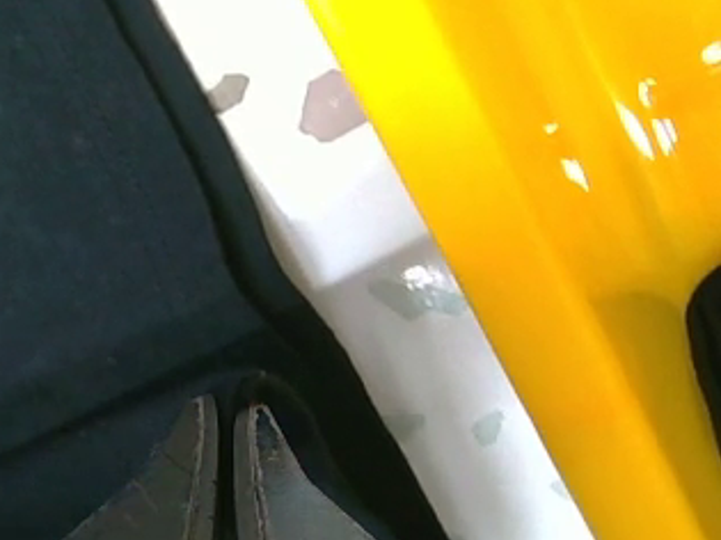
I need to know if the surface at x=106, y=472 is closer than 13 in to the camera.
Yep
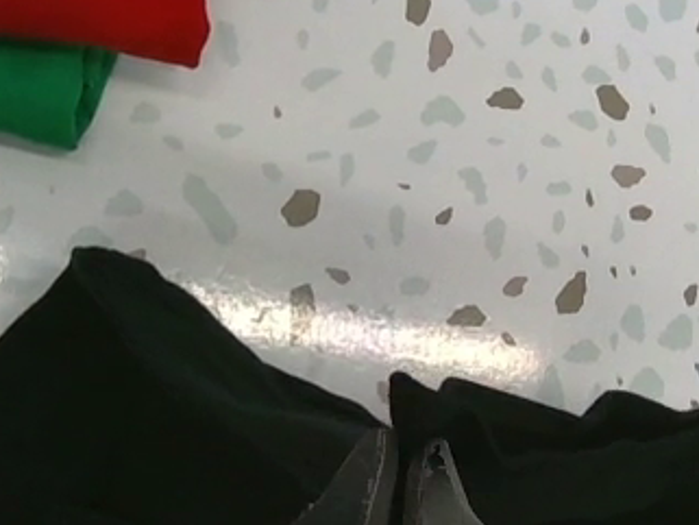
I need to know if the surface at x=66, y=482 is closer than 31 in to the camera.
Yep
